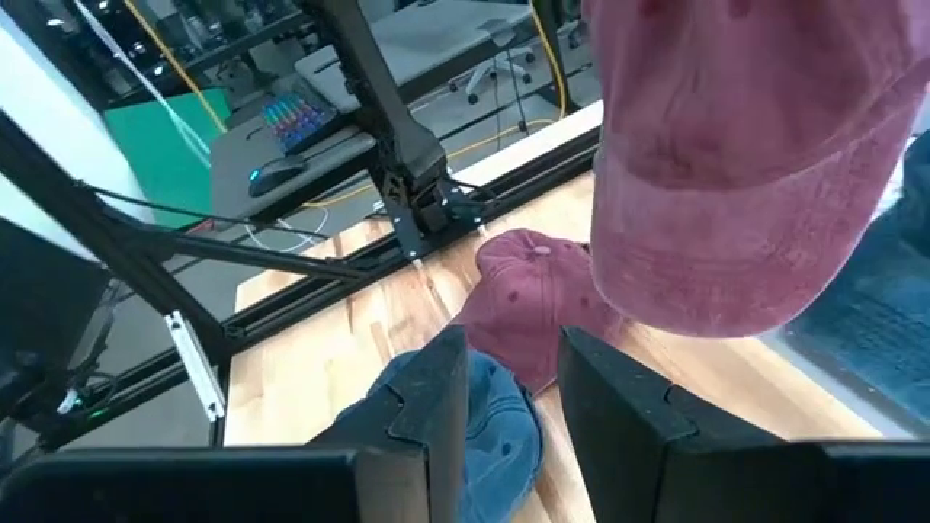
The blue hat near (863, 324) is at a depth of 0.245 m.
The side of the gripper that the blue hat near (863, 324) is on is the right.
